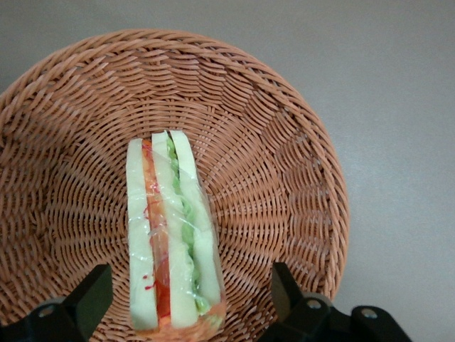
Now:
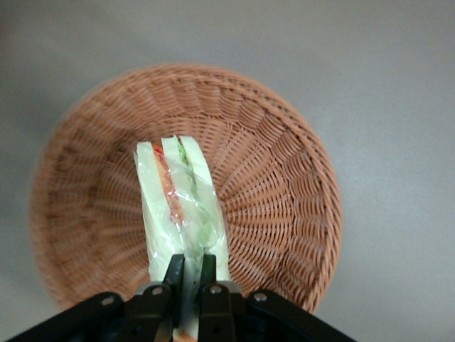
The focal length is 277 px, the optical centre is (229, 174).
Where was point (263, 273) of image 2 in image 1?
[256, 283]
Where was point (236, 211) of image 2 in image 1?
[222, 210]
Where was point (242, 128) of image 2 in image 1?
[226, 112]
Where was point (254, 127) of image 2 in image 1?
[241, 110]
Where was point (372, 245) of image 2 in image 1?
[378, 243]
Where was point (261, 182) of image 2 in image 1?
[251, 175]
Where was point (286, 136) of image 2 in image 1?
[280, 117]
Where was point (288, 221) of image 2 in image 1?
[283, 220]
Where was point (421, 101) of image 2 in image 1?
[428, 77]
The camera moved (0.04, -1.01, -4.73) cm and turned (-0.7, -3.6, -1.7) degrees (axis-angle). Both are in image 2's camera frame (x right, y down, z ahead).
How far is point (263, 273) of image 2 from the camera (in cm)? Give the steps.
In image 1: (256, 283)
Lens distortion: small
With the camera's turn undone = (256, 283) rotated by (0.7, 3.6, 1.7) degrees = (270, 281)
Shift in y = 281 - 273 = 8 px, too small to triangulate
Depth ~ 30.2 cm
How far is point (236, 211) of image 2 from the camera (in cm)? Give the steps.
In image 1: (222, 210)
Lens distortion: small
With the camera's turn undone = (222, 210) rotated by (0.7, 3.6, 1.7) degrees = (238, 207)
Shift in y = 207 - 211 = -4 px, too small to triangulate
Depth ~ 29.6 cm
